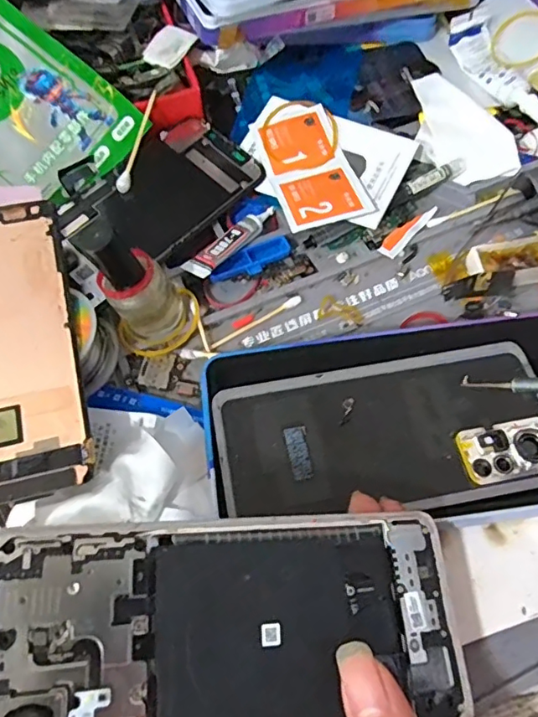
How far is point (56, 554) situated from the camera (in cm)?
16.3

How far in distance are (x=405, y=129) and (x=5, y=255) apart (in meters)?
0.26

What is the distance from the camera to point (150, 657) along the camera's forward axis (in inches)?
6.32

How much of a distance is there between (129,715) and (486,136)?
1.168 feet

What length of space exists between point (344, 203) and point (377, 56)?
0.475 feet

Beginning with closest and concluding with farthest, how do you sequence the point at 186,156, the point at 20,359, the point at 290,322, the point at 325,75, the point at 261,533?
the point at 261,533
the point at 20,359
the point at 290,322
the point at 186,156
the point at 325,75

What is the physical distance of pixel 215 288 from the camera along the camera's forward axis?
313 mm

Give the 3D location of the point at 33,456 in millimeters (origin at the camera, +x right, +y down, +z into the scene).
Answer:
(-105, 44, 235)

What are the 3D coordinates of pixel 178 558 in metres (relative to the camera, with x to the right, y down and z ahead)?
(-0.030, 0.066, 0.174)

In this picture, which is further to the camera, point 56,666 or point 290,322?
point 290,322

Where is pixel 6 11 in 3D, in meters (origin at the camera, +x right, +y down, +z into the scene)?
(-0.158, -0.208, 0.317)

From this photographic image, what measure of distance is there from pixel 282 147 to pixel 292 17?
7.9 cm

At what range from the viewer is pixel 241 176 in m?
0.33

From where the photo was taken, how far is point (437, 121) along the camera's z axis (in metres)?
0.34

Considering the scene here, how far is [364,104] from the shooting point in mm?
355

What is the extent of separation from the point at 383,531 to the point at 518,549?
3.03 inches

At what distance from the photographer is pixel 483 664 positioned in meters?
0.22

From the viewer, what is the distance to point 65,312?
10.47 inches

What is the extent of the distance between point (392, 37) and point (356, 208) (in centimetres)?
16.6

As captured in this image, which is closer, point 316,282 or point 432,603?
point 432,603

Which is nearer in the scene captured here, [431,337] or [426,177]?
[431,337]

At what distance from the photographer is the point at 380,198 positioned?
1.033ft

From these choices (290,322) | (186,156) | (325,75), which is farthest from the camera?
(325,75)
